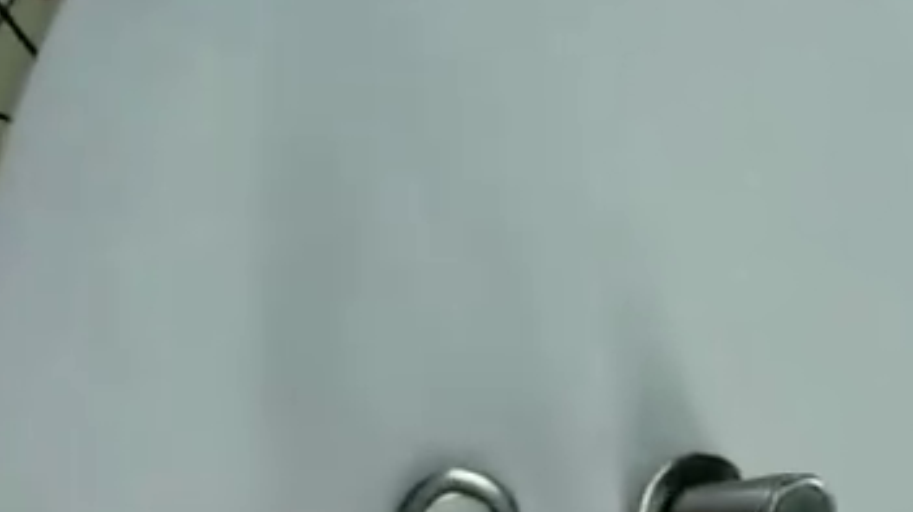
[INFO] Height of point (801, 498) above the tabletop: 6.5 centimeters
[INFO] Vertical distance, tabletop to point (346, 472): 0.0 centimeters
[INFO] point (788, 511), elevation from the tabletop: 6.5 centimeters
